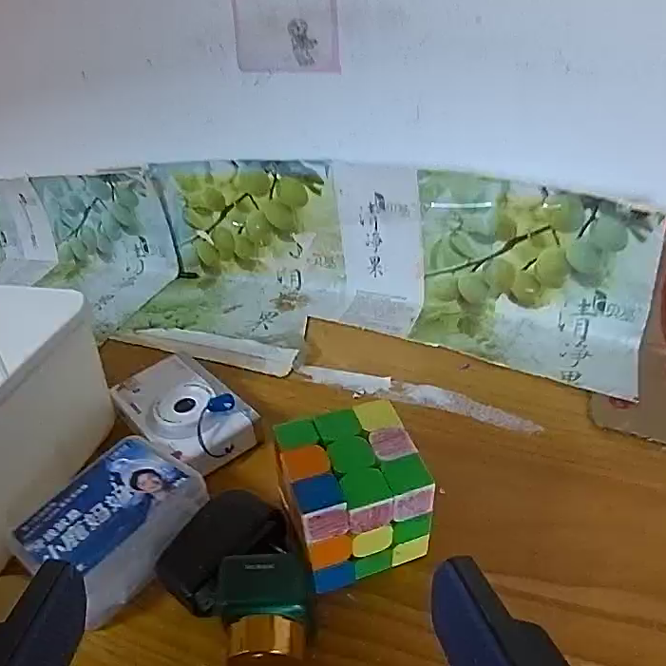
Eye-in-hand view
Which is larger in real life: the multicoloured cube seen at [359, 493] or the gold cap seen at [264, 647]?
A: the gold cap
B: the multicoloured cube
B
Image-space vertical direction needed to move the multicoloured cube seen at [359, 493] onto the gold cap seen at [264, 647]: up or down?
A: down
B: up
A
